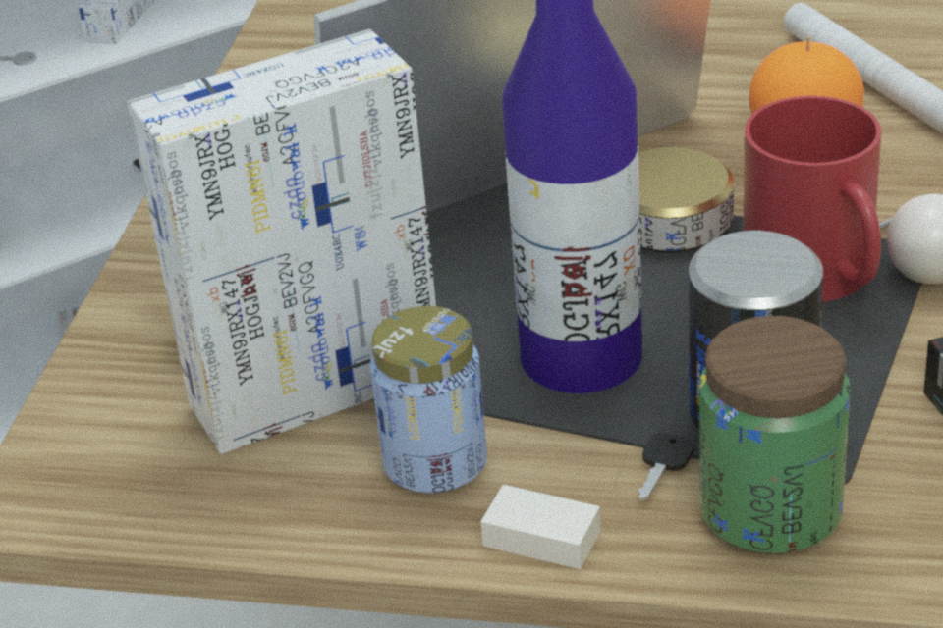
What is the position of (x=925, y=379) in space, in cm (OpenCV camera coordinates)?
(26.9, 3.9, 112.7)

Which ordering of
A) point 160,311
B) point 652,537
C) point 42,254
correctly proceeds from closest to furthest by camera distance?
point 652,537
point 160,311
point 42,254

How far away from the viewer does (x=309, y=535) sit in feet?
3.524

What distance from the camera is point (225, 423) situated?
112.1 cm

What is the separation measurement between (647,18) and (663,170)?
0.365 ft

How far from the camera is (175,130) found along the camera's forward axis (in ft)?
3.330

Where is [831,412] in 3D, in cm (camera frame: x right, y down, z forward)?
(18.5, 5.1, 98.1)

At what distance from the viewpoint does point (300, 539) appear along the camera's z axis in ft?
3.517

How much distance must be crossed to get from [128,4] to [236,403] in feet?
3.918

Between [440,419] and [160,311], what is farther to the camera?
[160,311]

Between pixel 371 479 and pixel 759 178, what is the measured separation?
1.003 ft

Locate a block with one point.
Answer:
(541, 526)

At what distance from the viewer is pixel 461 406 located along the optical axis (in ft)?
3.475

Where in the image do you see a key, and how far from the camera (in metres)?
(664,458), 1.095 metres

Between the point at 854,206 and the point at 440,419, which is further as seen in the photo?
the point at 854,206

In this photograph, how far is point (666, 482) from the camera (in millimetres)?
1089

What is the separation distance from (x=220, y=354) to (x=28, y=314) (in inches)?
60.63

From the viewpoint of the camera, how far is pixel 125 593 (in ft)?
7.018

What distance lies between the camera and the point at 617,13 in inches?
51.03
